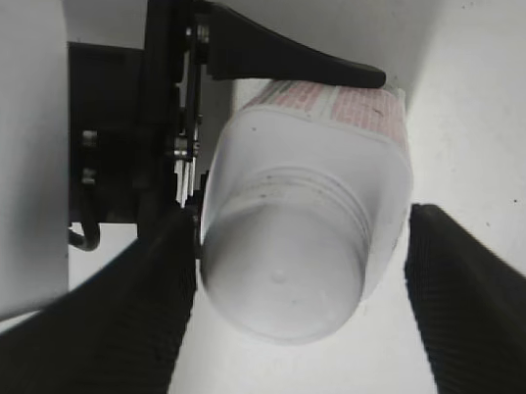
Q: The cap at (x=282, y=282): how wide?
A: Best guess: 3.8 cm.
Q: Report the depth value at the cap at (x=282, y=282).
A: The cap at (x=282, y=282) sits about 11.0 cm away.
